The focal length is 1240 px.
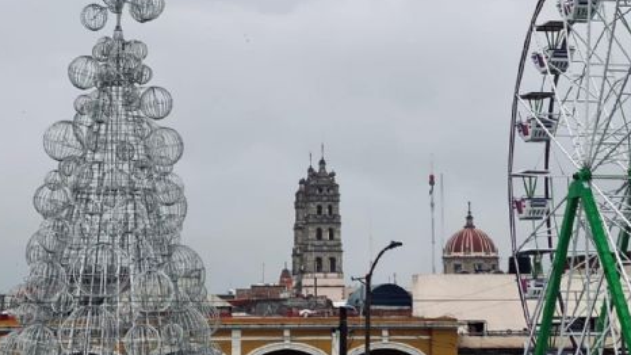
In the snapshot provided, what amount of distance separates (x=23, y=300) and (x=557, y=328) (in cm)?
1801

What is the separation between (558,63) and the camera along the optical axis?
3922 cm

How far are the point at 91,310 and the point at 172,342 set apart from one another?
264 centimetres

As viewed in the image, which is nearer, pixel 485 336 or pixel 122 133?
pixel 122 133

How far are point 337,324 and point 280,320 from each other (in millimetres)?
2270

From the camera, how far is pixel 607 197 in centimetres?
3437

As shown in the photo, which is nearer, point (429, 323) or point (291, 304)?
point (429, 323)

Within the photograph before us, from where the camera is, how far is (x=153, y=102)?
110 feet

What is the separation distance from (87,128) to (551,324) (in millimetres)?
15318

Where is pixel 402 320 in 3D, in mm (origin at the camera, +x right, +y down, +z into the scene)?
(3443, 5631, 48939)

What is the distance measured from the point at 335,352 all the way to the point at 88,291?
1783 cm

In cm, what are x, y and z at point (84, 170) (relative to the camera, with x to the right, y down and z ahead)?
(-607, -20, 3282)

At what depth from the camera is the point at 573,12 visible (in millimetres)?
37347

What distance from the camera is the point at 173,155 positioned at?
35090 millimetres

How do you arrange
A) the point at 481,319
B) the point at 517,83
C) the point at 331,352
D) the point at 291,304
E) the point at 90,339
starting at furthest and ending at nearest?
the point at 291,304
the point at 481,319
the point at 331,352
the point at 517,83
the point at 90,339

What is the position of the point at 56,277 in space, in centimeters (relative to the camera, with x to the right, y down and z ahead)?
(-684, 262, 3293)

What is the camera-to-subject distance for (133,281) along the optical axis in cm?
3181

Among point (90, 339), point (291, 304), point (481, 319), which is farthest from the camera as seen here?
point (291, 304)

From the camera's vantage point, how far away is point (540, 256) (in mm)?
40543

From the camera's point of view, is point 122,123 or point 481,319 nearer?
point 122,123

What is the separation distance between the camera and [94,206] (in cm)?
3269

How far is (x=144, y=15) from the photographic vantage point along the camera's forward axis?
33.2 metres

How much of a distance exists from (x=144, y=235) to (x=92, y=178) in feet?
6.62
